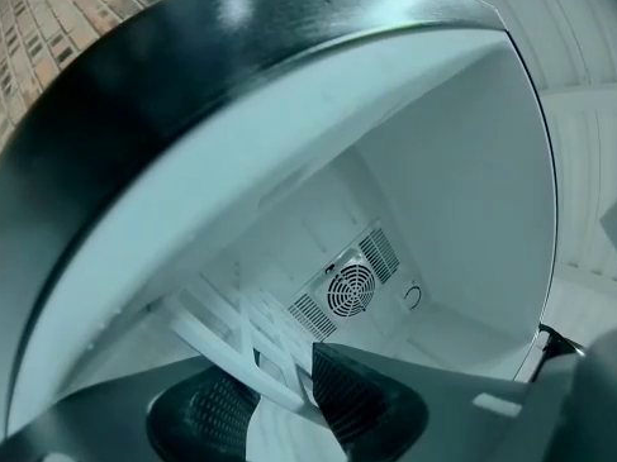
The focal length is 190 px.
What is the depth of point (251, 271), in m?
0.233
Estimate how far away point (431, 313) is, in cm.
30.1
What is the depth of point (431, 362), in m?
0.241
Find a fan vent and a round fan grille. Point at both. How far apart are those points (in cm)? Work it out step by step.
Fan vent: at (376, 248), depth ~ 26.8 cm
Round fan grille: at (351, 289), depth ~ 26.7 cm
Gap across the image ~ 7.2 cm
Depth gap = 26.8 - 26.7 = 0.1 cm
Total distance = sqrt(gap across the image**2 + depth gap**2) = sqrt(7.2**2 + 0.1**2) = 7.2 cm
